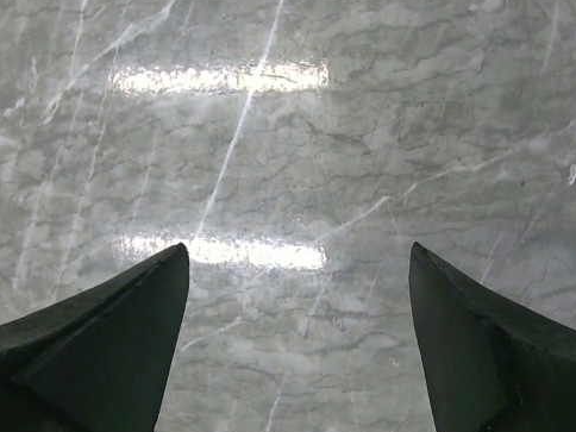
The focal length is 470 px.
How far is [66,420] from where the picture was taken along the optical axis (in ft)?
0.263

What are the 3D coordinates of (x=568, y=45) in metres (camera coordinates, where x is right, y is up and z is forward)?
(0.121, 0.073, 0.192)

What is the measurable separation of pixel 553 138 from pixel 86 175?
0.246 m

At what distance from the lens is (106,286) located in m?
0.110

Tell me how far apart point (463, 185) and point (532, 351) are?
0.159m

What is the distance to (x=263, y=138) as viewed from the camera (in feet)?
0.785

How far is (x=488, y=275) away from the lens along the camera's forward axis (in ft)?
0.723

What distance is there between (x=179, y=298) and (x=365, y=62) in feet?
0.462

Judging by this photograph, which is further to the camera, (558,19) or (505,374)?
(558,19)

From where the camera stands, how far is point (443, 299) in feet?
0.350

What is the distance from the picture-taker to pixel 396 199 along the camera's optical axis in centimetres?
22.6

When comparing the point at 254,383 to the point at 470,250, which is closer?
the point at 470,250

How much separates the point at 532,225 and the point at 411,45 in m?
0.100

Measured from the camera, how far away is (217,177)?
251 mm

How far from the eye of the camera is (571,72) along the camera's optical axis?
0.633 ft

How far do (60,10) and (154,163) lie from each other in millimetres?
99

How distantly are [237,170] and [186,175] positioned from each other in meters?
0.030

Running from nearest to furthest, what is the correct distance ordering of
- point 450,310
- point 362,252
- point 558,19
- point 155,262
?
point 450,310 < point 155,262 < point 558,19 < point 362,252

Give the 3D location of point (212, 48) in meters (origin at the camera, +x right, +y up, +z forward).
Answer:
(-0.038, 0.086, 0.237)

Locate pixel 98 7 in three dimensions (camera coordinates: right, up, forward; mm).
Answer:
(-102, 112, 251)

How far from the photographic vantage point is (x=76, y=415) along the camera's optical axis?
83 mm

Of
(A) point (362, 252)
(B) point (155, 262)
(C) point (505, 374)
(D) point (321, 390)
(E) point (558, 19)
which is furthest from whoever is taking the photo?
(D) point (321, 390)

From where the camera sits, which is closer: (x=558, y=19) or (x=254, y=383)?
(x=558, y=19)
